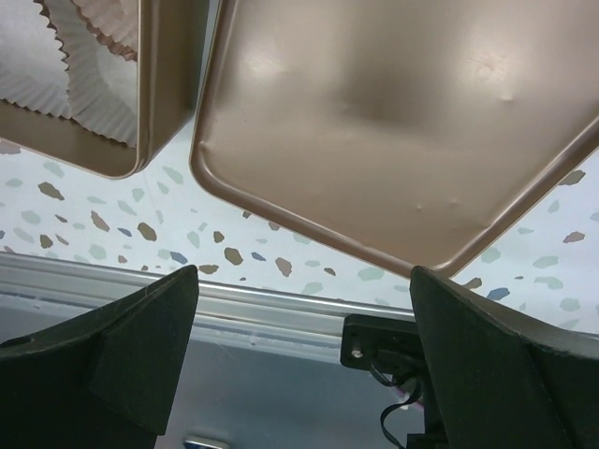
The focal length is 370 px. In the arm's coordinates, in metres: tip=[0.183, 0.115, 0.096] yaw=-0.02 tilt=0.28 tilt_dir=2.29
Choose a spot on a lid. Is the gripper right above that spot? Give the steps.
Lid: at (394, 130)
Spot straight below the gripper: (334, 166)
Error right in the picture ≈ 0.032 m
Error up in the picture ≈ 0.027 m
Picture right, in the arm's axes = (cos(yaw), sin(yaw)) = (cos(-0.02), sin(-0.02)) = (1.000, -0.020)
Picture up, in the arm's axes = (-sin(yaw), cos(yaw)) = (0.020, 1.000)
Move = error right × picture right + error up × picture up = 0.032 × (1.000, -0.020) + 0.027 × (0.020, 1.000) = (0.033, 0.026) m
Target = tip + move = (0.183, 0.115) + (0.033, 0.026) = (0.216, 0.141) m
Length of the move = √(0.033² + 0.026²) = 0.042 m
Lined up (within 0.02 m)? 0.042 ≥ 0.02, so no
